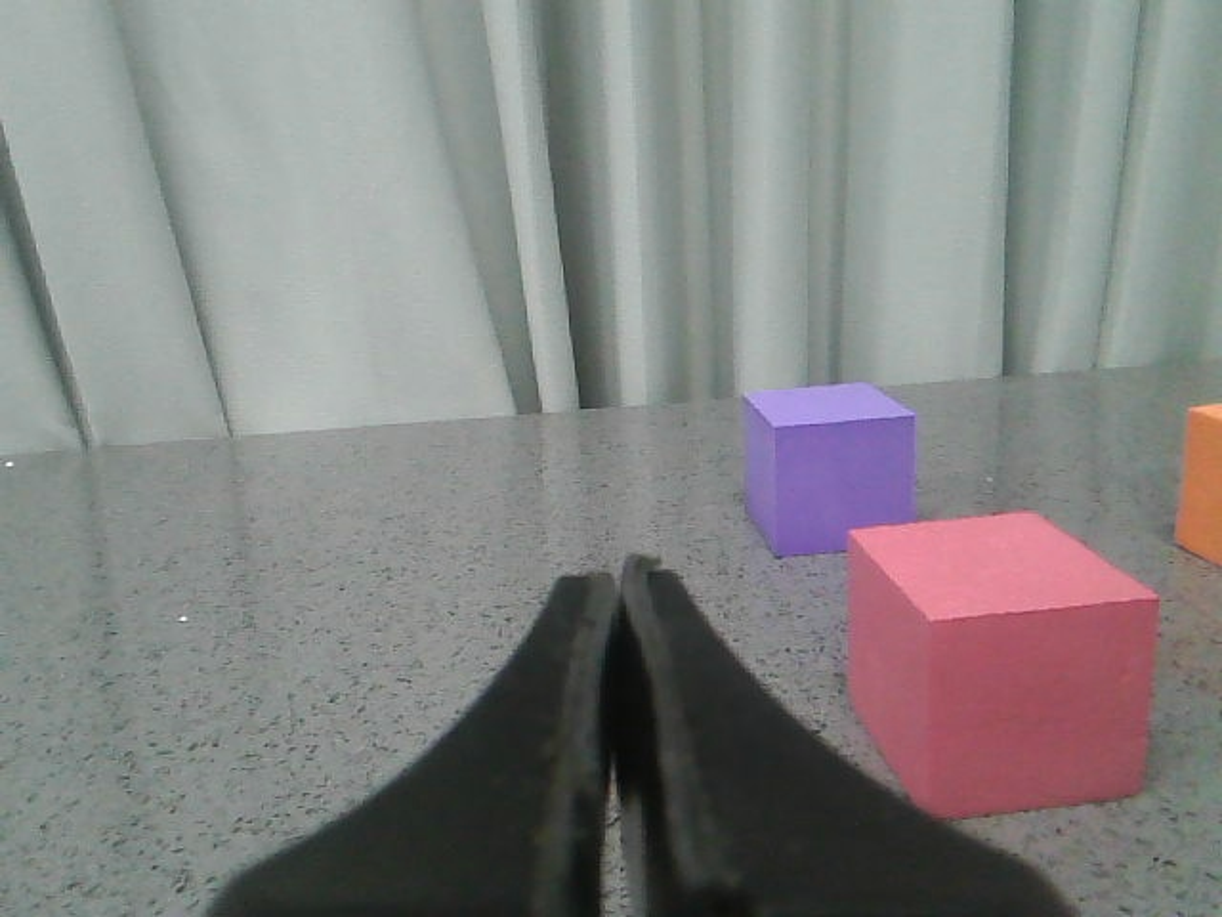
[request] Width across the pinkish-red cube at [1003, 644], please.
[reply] About 83mm
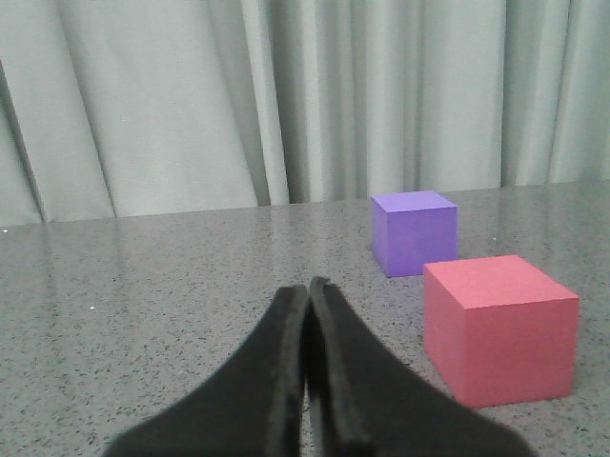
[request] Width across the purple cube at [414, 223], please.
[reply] About 75mm
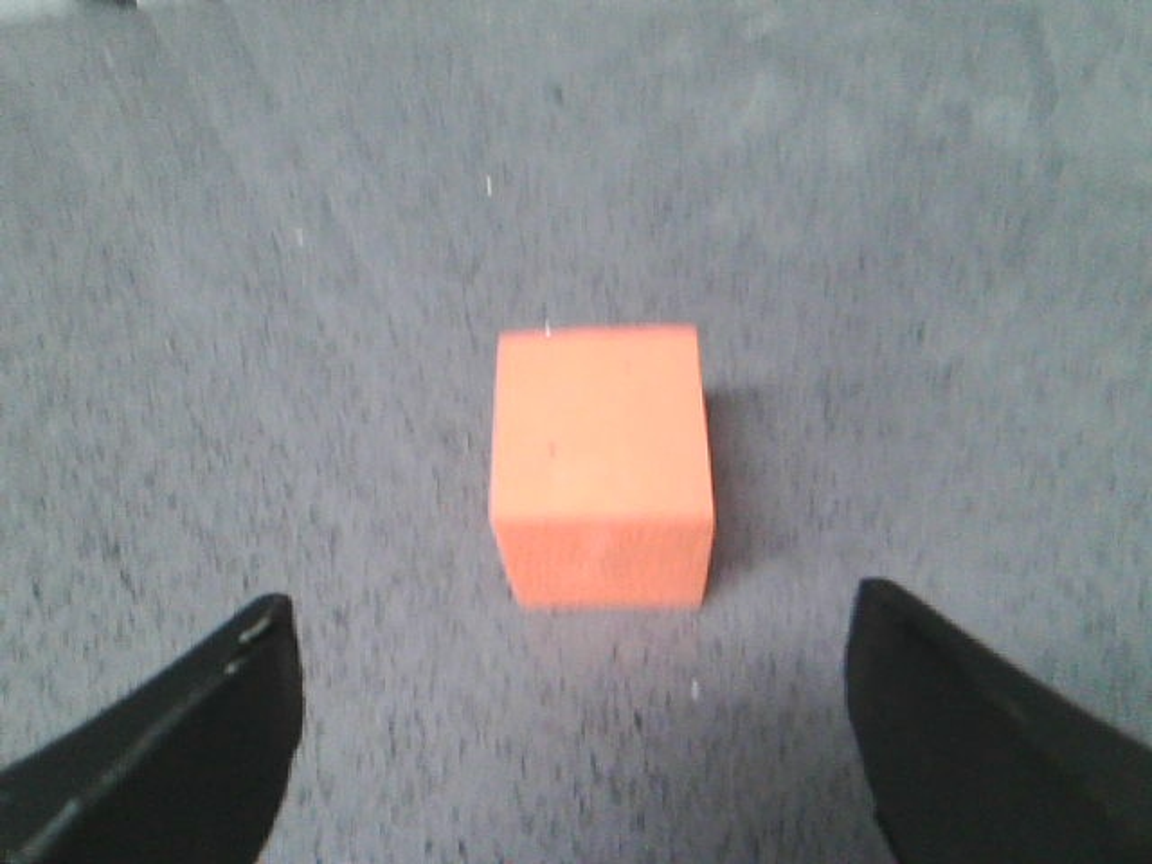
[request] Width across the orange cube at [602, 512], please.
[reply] About 59mm
